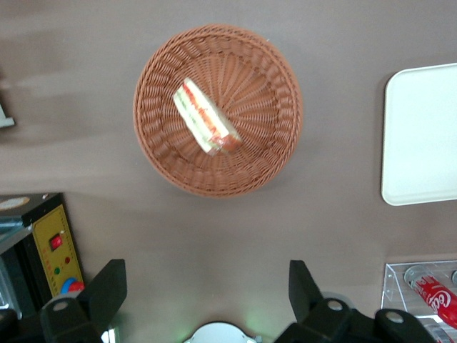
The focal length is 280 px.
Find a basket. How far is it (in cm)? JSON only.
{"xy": [275, 153], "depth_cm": 51.0}
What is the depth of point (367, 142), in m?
0.54
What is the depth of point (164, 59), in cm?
45.6
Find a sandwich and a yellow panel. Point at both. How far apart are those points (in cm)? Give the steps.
Sandwich: at (206, 118), depth ≈ 43.1 cm
Yellow panel: at (50, 250), depth ≈ 53.0 cm
Gap in the image plane ≈ 38.7 cm
Depth gap = 53.0 − 43.1 = 9.9 cm
Total distance = √(gap in the image plane² + depth gap²) = √(38.7² + 9.9²) = 39.9 cm
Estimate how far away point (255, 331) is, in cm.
69.0
